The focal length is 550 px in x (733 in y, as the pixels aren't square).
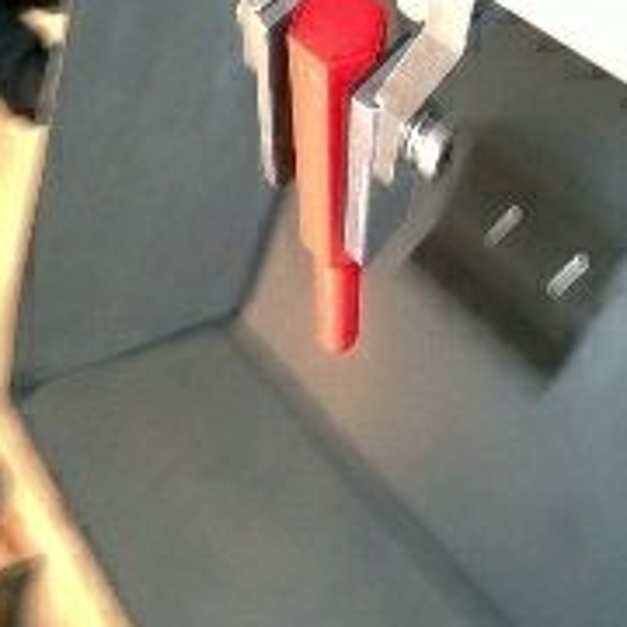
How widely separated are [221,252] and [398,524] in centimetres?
24.6

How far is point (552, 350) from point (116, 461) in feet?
1.247

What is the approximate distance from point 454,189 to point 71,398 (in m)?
0.394

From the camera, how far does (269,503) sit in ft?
1.553

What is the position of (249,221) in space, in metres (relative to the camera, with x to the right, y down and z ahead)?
(-0.061, -0.066, 0.512)

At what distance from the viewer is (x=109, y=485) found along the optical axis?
496mm

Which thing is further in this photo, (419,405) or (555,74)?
(419,405)

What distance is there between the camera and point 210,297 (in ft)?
1.759

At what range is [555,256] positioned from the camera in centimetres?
37.2

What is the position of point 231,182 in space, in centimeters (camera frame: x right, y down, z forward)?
(-7.6, -9.1, 49.9)

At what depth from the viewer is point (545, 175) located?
38.0cm

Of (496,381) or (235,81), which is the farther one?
(235,81)

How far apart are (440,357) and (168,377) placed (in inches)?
10.45

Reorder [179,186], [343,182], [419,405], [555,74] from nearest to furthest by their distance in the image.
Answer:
[343,182] → [555,74] → [419,405] → [179,186]

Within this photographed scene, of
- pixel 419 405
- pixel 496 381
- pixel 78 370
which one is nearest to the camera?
pixel 496 381

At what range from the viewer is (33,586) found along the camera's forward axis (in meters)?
1.987

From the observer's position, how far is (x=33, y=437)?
1.716 feet

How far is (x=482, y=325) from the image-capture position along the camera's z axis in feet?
1.234

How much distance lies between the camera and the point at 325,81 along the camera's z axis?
0.113 m

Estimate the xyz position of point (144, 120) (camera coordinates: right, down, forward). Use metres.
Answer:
(-0.150, -0.129, 0.475)

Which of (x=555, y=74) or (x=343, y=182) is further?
(x=555, y=74)

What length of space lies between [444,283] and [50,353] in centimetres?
39.2

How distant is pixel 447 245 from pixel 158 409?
0.966ft
